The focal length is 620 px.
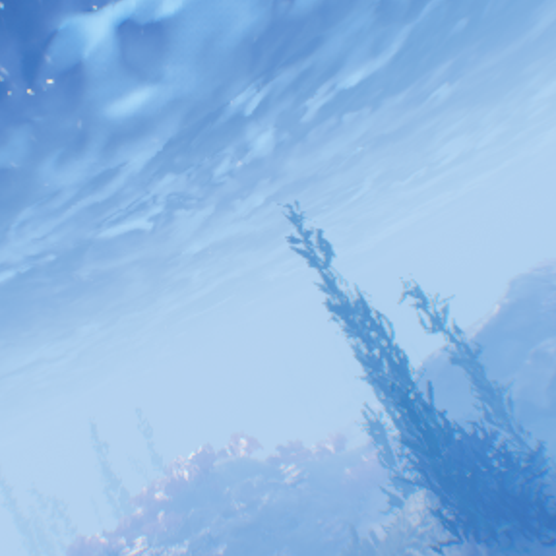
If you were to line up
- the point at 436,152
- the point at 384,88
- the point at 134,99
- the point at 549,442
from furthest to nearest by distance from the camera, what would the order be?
1. the point at 436,152
2. the point at 384,88
3. the point at 549,442
4. the point at 134,99

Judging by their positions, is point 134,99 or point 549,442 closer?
point 134,99

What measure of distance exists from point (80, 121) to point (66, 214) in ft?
17.2

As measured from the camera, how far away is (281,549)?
20249 millimetres

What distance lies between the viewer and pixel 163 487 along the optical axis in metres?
23.6

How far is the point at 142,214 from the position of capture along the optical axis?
21636 mm

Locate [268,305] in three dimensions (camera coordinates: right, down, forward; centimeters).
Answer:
(-172, 287, 7484)

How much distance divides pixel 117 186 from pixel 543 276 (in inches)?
620

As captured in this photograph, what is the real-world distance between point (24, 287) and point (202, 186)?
7.77m

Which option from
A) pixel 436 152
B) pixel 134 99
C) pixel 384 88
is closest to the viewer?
pixel 134 99

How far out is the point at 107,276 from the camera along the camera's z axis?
2691 centimetres

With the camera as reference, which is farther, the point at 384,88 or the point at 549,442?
the point at 384,88

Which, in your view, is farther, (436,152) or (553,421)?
(436,152)

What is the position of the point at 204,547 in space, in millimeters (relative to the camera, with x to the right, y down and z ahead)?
(-2512, 8413, 20345)

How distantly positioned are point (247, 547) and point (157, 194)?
39.1 ft

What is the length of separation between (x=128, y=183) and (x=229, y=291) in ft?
103

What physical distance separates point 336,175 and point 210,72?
56.2 feet

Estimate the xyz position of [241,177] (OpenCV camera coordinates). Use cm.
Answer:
(-155, -395, 2359)

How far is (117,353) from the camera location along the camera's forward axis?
50237 millimetres

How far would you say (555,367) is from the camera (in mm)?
21044

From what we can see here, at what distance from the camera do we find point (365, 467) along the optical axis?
2464 cm

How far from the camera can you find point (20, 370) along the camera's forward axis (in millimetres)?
36785

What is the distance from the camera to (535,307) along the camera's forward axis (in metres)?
23.4
